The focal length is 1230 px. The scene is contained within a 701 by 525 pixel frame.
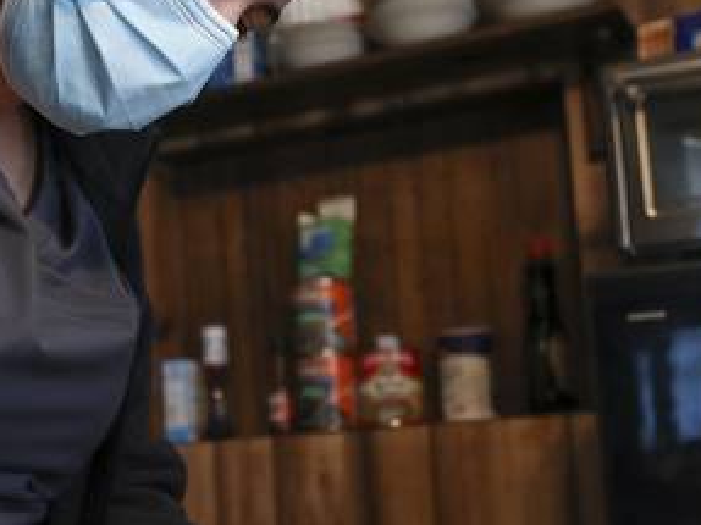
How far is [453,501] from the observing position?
207 centimetres

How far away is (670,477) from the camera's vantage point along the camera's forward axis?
175 centimetres

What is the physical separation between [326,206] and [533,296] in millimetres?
481

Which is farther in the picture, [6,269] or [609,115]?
[609,115]

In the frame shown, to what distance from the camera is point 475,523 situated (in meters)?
2.06

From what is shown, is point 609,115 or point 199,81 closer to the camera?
point 199,81

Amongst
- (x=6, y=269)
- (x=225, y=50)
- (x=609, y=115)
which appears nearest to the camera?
(x=6, y=269)

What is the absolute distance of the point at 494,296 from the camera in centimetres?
244

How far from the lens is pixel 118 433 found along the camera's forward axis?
95 cm

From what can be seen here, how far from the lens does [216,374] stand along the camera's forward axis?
2488 millimetres

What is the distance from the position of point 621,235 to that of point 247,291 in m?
0.94

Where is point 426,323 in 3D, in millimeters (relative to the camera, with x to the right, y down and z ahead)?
(143, 122, 2487)

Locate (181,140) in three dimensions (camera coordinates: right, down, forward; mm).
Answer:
(-355, -256, 2574)

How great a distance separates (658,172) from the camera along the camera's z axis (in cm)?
195

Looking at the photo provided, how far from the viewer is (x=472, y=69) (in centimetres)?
239

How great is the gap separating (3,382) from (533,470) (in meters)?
1.39

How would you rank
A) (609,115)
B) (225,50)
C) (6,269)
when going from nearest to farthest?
1. (6,269)
2. (225,50)
3. (609,115)

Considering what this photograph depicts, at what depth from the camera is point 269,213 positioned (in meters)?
2.64

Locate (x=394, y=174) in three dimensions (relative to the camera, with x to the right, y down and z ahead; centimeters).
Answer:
(8, -18, 255)

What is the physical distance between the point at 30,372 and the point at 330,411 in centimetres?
148

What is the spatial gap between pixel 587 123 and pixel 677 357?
0.67 metres

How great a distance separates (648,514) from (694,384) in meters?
0.19
